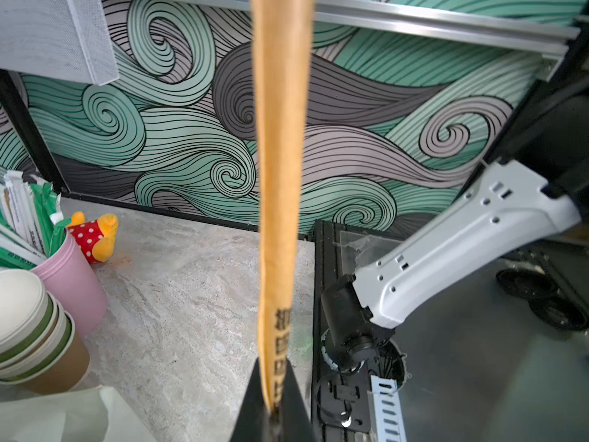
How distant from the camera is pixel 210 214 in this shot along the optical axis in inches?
26.66

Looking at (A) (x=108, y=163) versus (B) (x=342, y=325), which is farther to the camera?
(A) (x=108, y=163)

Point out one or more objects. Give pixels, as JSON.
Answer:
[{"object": "tan paper-wrapped stick", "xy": [281, 153]}]

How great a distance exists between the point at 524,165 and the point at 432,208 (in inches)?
15.36

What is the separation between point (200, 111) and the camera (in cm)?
51.2

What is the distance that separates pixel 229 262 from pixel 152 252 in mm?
167

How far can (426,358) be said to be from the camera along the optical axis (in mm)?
441

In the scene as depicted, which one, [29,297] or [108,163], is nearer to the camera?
[29,297]

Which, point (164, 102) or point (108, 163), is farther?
point (108, 163)

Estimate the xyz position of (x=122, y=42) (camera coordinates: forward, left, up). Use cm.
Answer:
(44.1, 32.6, 31.4)

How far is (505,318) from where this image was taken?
0.53 meters

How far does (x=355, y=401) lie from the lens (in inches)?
14.02

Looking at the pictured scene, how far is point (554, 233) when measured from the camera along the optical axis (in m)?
0.22

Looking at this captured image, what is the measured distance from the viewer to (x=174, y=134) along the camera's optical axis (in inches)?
21.41

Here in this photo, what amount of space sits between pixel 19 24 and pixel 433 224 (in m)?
0.65

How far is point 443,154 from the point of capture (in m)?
0.54

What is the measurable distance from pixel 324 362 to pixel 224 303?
0.20 metres

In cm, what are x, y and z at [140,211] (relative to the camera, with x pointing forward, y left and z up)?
(57.7, 38.4, 2.0)
